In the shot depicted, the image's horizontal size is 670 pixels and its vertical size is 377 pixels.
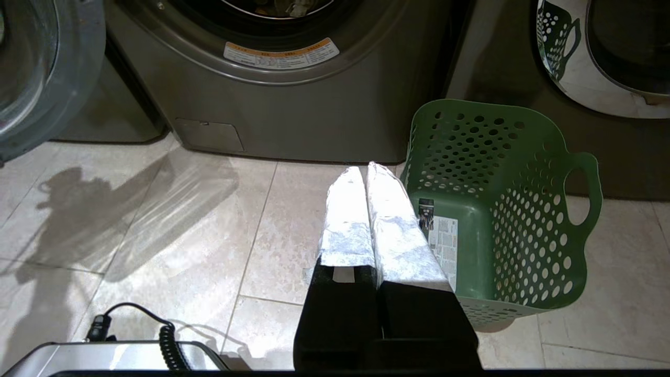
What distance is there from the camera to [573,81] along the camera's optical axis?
0.60 m

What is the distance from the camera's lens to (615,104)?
0.62m

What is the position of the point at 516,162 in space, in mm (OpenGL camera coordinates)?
(396, 57, -730)

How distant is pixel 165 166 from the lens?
99.0cm

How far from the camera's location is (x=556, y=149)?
618 mm

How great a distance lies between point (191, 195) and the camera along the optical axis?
93.4 centimetres

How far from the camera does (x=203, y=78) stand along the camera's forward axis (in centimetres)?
74.3

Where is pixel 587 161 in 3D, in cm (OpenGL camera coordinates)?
(41.1, 4.5, -54.2)

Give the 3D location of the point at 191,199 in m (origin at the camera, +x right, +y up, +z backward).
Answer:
(-0.394, -0.029, -0.928)

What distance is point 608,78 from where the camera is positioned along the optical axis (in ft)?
1.91

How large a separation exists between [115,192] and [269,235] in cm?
46.9

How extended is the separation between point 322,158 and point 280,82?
27.9cm

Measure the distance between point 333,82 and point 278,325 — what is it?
0.54 m

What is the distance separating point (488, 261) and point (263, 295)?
0.54 metres

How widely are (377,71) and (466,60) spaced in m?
0.17

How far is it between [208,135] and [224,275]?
379 millimetres

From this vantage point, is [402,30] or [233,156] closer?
[402,30]

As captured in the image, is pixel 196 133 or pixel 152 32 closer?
pixel 152 32

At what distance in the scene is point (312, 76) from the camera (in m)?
0.71

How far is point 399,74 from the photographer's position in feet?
2.26
